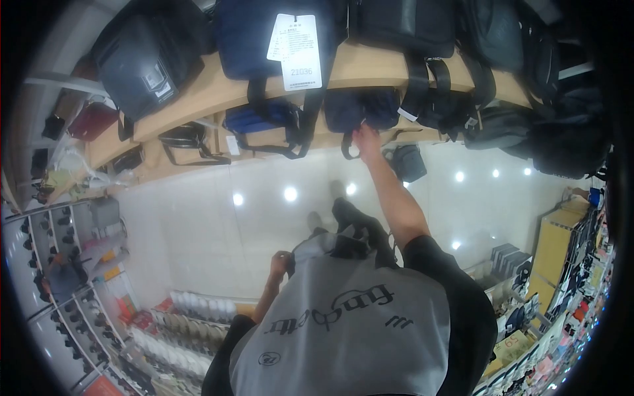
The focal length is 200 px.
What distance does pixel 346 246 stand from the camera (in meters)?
0.433

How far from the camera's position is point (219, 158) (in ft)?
3.062

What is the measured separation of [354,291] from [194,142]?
0.777m

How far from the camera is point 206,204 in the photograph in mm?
1589

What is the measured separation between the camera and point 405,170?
1.309 m

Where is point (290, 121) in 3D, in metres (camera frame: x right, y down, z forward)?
(-0.071, -0.269, 0.689)

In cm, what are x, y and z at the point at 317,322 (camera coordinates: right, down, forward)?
(1.0, 16.8, 23.4)

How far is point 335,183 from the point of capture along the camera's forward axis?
1477 millimetres

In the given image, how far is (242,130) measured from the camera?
712 mm

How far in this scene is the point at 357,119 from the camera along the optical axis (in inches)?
25.27

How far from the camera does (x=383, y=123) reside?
630 mm

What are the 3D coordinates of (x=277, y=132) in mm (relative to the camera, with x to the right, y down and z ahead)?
(-146, -287, 871)

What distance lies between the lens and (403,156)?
129.9 centimetres
